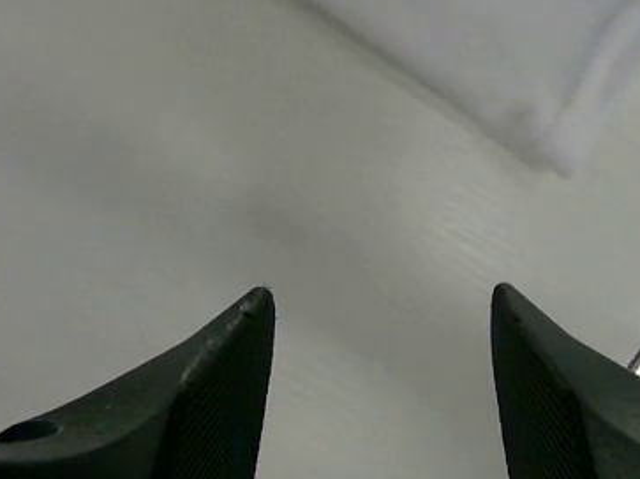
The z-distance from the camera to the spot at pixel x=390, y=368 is 0.275 metres.
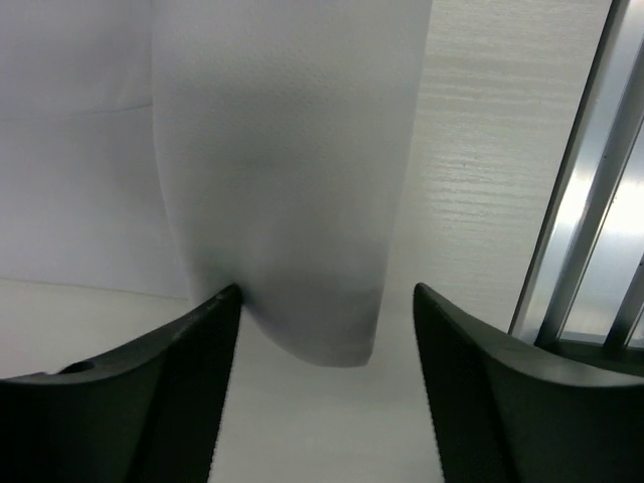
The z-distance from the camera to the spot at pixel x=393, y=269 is 0.168 metres.
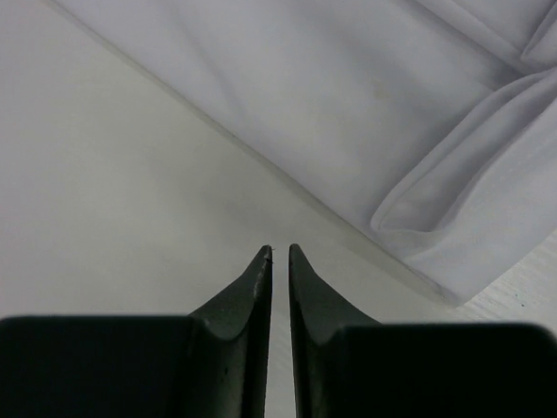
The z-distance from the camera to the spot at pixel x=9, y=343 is 0.033 metres.
